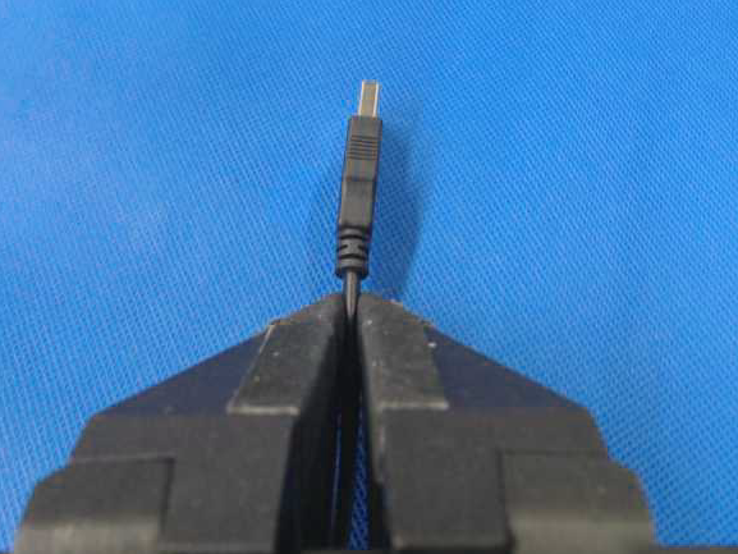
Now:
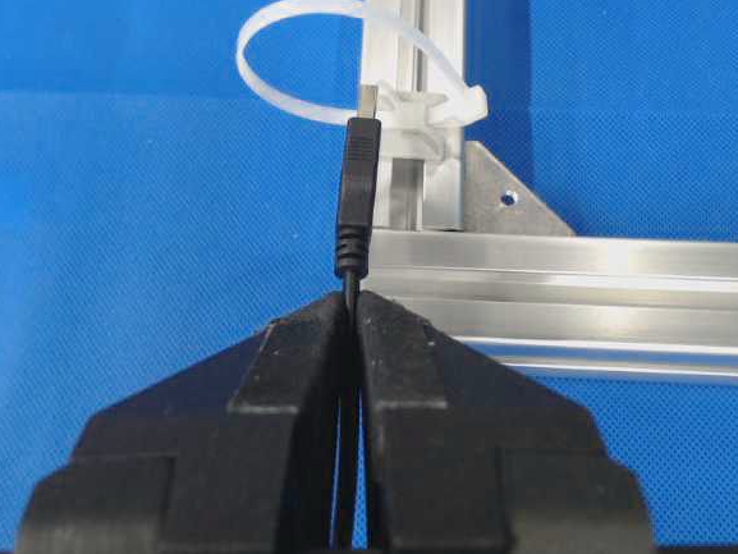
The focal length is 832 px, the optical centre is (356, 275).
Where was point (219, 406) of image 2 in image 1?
on the gripper
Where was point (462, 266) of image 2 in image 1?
out of view
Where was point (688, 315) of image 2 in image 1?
out of view
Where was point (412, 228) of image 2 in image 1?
out of view
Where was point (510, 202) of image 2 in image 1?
out of view
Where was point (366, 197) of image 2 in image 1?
moved
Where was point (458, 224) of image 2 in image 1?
out of view
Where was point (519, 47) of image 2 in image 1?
out of view
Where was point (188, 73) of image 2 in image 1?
out of view
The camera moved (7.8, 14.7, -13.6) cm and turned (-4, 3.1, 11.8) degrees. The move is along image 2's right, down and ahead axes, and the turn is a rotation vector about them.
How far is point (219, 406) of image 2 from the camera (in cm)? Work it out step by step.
Same point in image 1: it moves with the camera, so can't triangulate
Estimated depth ≈ 8.3 cm
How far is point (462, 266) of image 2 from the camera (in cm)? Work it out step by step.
Same point in image 1: out of view, so can't triangulate
Estimated depth ≈ 21.2 cm
